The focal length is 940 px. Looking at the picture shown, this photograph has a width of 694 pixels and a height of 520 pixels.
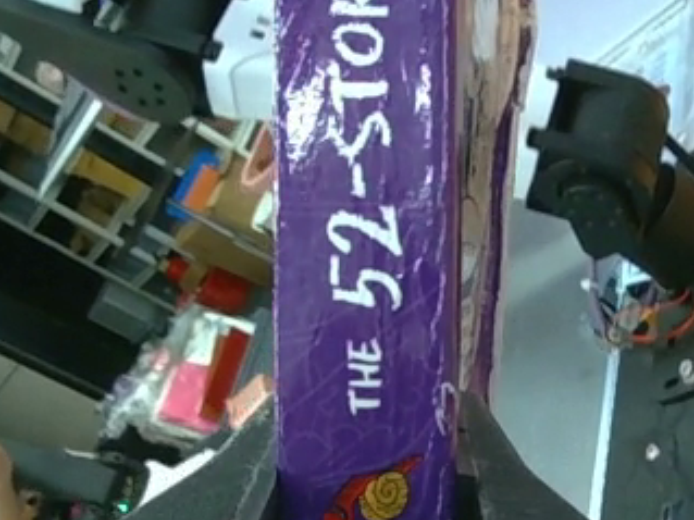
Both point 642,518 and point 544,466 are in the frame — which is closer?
point 642,518

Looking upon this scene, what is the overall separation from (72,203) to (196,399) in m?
1.461

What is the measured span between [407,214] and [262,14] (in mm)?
471

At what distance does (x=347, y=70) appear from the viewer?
9.5 centimetres

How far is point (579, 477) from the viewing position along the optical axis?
574 mm

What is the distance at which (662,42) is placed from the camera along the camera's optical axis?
769 mm

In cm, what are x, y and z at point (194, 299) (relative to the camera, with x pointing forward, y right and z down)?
(454.0, -71.5, 18.9)

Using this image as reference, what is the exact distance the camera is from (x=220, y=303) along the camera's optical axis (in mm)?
4624

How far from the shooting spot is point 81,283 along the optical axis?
4684mm

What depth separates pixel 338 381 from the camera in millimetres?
97

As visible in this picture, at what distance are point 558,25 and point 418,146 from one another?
0.803 meters

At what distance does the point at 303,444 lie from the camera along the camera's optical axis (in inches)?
3.84

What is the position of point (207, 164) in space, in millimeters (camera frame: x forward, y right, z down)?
(4400, -631, -440)

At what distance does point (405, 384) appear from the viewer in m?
0.095

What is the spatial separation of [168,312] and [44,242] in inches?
26.63

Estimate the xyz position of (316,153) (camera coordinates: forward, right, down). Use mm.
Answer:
(96, -3, -11)

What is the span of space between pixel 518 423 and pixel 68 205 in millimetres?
4293

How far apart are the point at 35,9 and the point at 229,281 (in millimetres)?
4143

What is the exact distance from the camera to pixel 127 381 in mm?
4187
